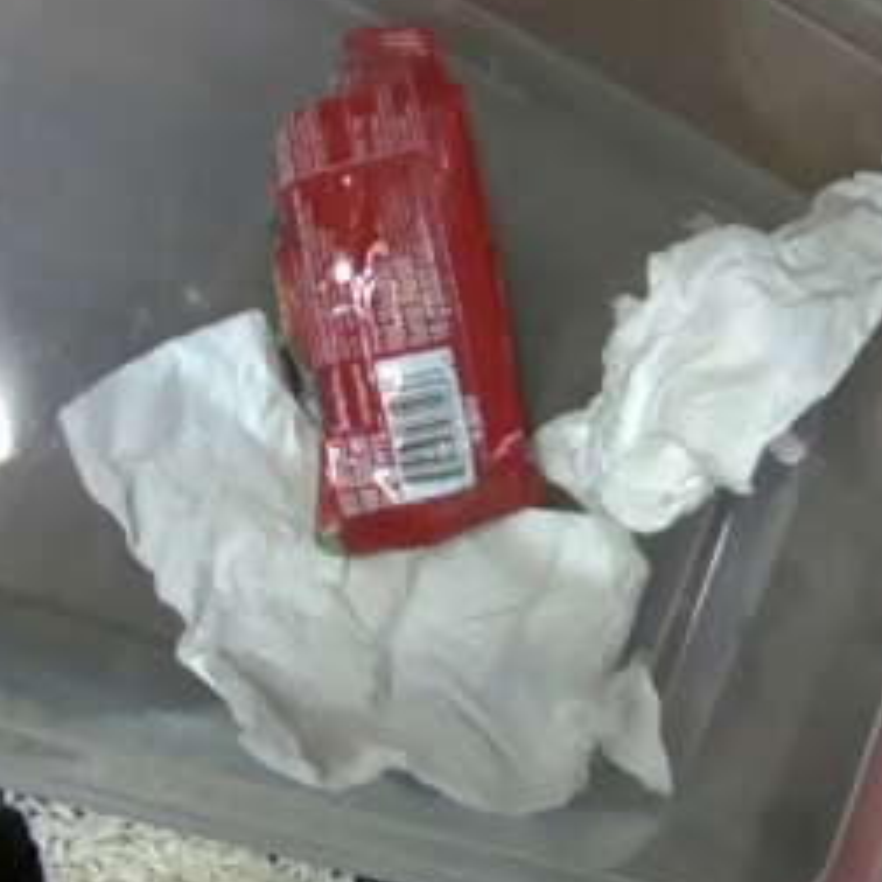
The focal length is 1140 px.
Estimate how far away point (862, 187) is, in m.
0.267
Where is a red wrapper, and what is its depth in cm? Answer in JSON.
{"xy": [386, 281], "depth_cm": 25.0}
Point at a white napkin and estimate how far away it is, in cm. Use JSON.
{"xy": [418, 659], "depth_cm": 26.1}
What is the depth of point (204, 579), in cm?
24.2
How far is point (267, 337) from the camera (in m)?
0.251
